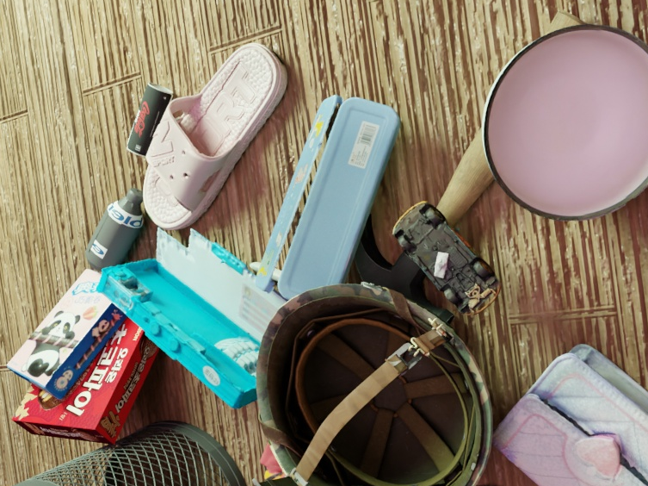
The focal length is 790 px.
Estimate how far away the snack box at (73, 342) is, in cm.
94.0
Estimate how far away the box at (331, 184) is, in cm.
77.5
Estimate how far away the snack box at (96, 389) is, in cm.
93.6
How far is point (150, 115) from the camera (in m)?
0.904
